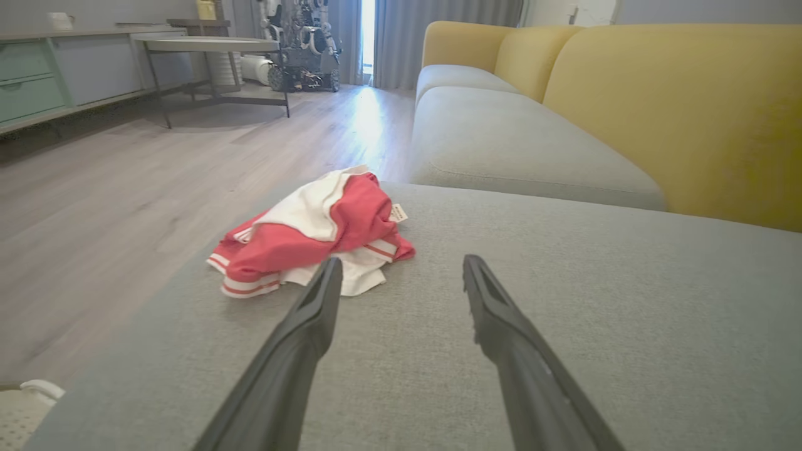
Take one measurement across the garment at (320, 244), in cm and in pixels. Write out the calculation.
True size ~ 15.6 cm
Edges: (224, 293), (390, 210)
Apparent size = sqrt((390 - 224)**2 + (293 - 210)**2) = 186 px
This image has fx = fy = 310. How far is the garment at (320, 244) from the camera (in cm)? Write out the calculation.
Depth = focal length * true size / apparent size = 310 * 15.6 / 186 = 26.0 cm
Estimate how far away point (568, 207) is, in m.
0.444
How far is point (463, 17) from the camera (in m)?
3.157
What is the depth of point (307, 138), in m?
1.812
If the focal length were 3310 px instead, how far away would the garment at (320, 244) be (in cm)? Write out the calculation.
Depth = focal length * true size / apparent size = 3310 * 15.6 / 186 = 277.6 cm
